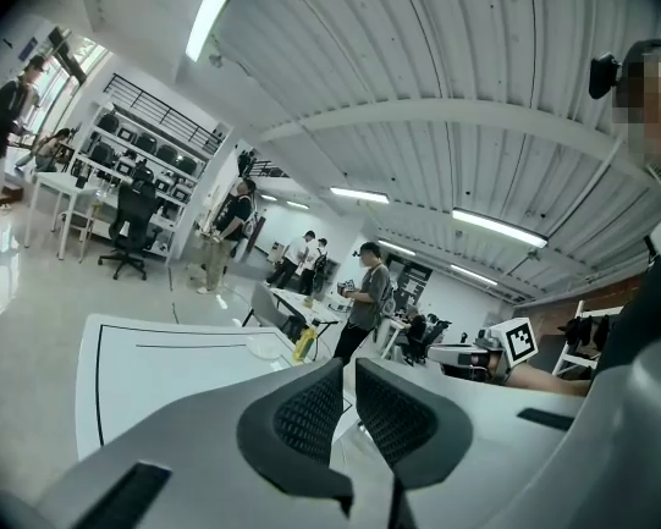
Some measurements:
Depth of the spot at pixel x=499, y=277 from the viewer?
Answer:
3.624 m
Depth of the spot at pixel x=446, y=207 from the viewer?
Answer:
2.835 m
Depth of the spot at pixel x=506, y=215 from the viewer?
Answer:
2.019 m
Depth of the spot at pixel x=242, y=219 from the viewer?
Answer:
2.512 m
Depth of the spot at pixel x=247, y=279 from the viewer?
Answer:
4.295 m
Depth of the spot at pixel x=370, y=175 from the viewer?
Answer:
3.200 m
